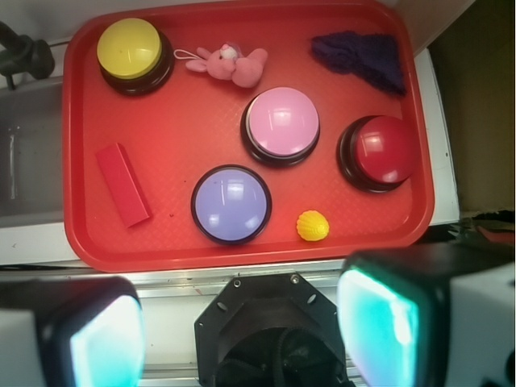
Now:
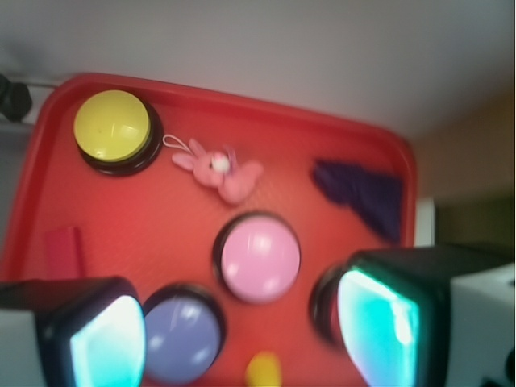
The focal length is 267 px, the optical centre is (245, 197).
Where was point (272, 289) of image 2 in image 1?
[300, 145]
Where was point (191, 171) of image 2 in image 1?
[205, 71]
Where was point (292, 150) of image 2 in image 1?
[288, 35]
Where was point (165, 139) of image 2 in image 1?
[176, 53]
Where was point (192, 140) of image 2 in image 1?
[199, 48]
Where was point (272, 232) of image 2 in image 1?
[288, 100]
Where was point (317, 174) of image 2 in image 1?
[316, 50]
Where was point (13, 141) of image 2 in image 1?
[46, 94]
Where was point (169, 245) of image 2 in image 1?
[202, 140]
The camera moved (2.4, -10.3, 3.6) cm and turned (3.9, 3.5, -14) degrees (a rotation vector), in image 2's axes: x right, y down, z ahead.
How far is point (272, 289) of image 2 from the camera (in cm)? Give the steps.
In image 1: (300, 145)
Lens distortion: small
With the camera's turn undone = (300, 145) rotated by (-3.9, -3.5, 14) degrees = (291, 176)
Parallax in y = 176 - 289 = -113 px
Pixels from centre = 176 - 197 = -21 px
Depth = (focal length * move down - pixels from centre * move ahead) / parallax = (267 * (-10.3) - (-21) * 3.6) / (-113) = (-2750.1 - (-75.6)) / (-113) = -2674.5 / (-113) = 23.7 cm
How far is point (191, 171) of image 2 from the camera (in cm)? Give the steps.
In image 1: (205, 71)
Lens distortion: small
With the camera's turn undone = (205, 71) rotated by (-3.9, -3.5, 14) degrees = (219, 84)
Parallax in y = 84 - 171 = -87 px
Pixels from centre = 84 - 197 = -113 px
Depth = (focal length * move down - pixels from centre * move ahead) / parallax = (267 * (-10.3) - (-113) * 3.6) / (-87) = (-2750.1 - (-406.8)) / (-87) = -2343.3 / (-87) = 26.9 cm
